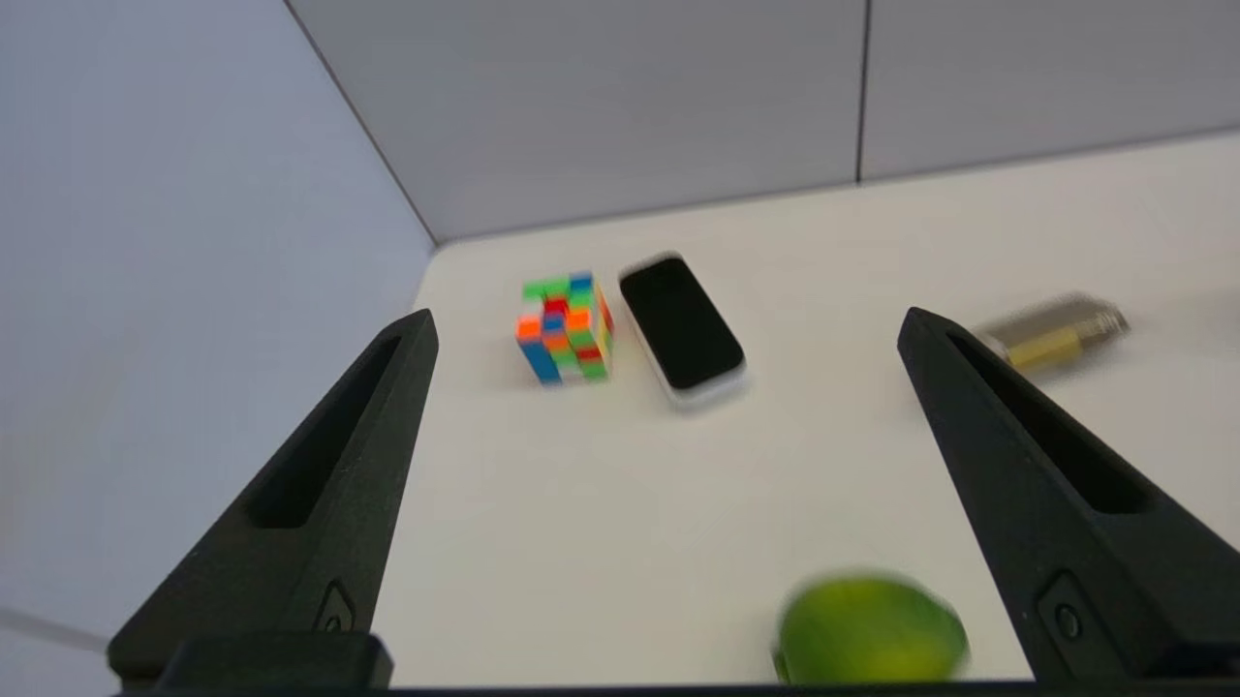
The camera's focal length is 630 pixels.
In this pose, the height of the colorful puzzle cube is 6.0 cm.
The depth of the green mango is 27.6 cm.
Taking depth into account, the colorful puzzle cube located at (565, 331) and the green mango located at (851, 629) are 26.0 cm apart.
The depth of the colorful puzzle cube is 44.2 cm.
